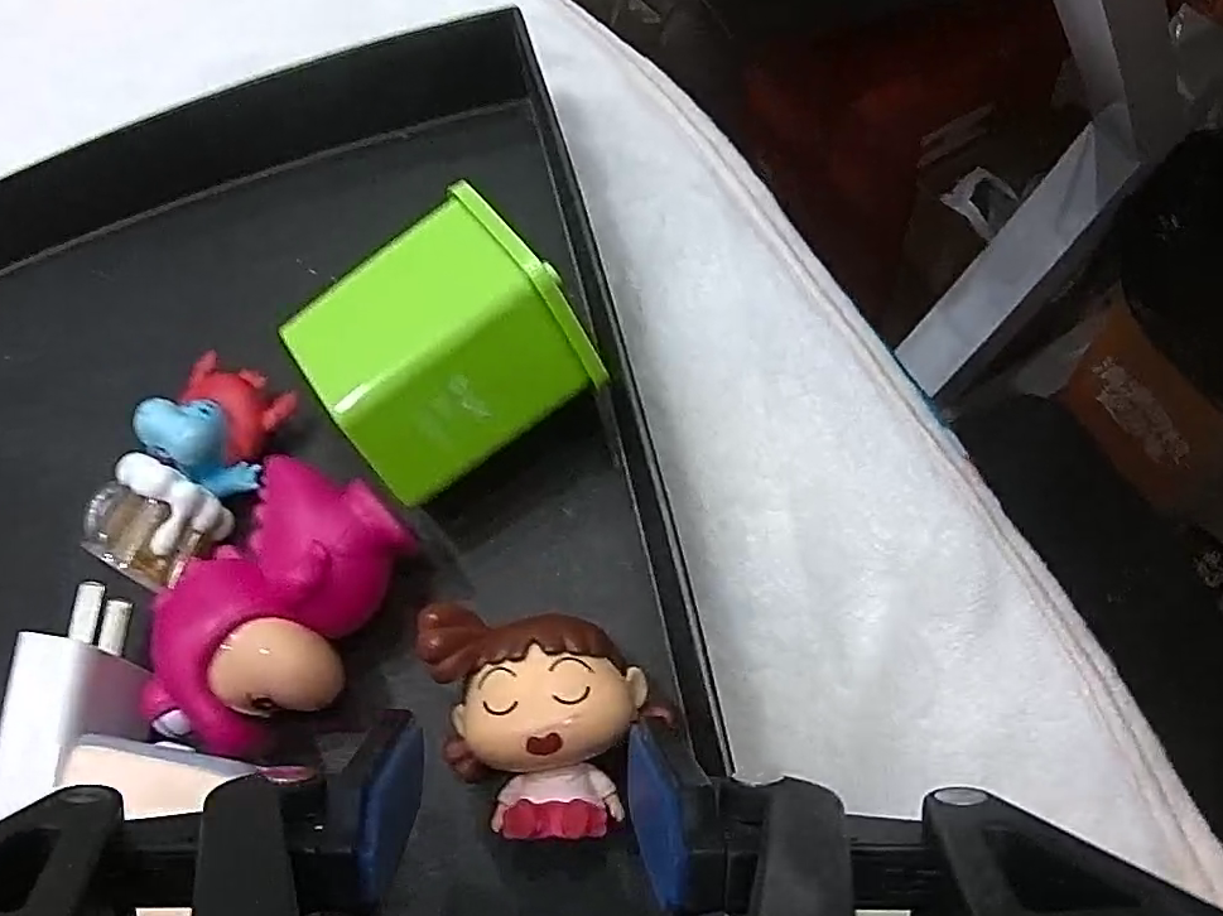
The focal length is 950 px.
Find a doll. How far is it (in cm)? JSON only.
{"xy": [550, 693], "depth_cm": 16.0}
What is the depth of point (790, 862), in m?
0.08
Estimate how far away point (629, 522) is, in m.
0.20
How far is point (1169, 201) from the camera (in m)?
0.41
